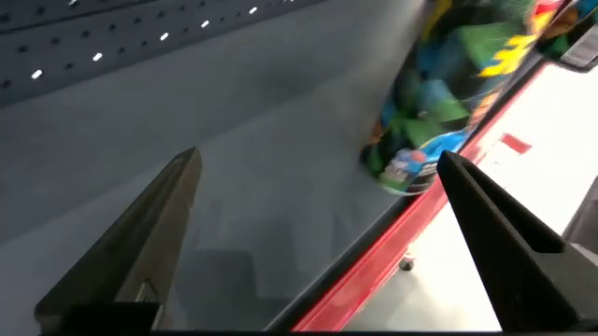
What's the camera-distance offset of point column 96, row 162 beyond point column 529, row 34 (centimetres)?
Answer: My estimate is 8 centimetres.
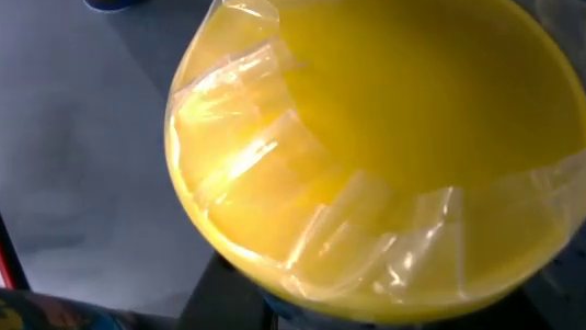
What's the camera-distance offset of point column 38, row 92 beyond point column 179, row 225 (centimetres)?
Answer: My estimate is 7 centimetres.
